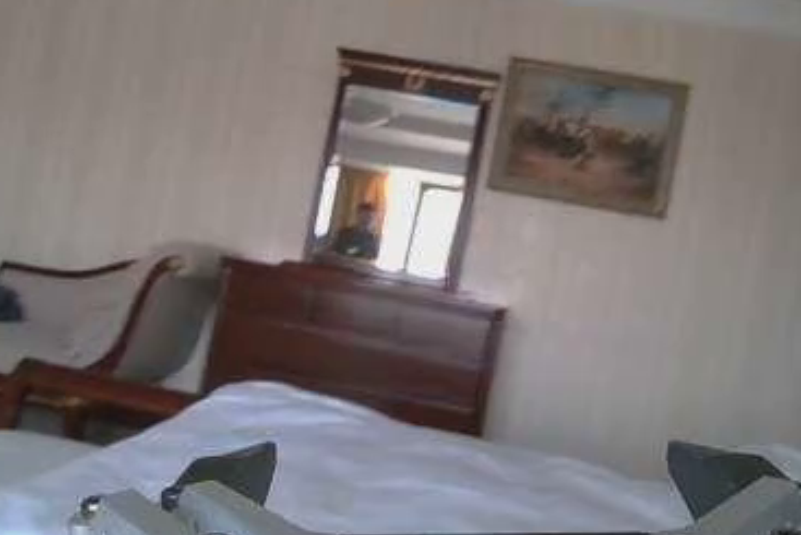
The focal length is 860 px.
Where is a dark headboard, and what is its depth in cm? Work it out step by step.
Pixel: (407, 350)
Endpoints: (218, 320), (492, 365)
Size in the image = √((492 - 218)² + (365 - 320)²) = 278 px
Physical size ≈ 106.8 cm
Depth = focal length × physical size / size in the image = 860 × 106.8 / 278 = 330.4 cm
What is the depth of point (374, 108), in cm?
371.1
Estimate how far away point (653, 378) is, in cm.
359.4
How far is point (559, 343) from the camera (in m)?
3.64
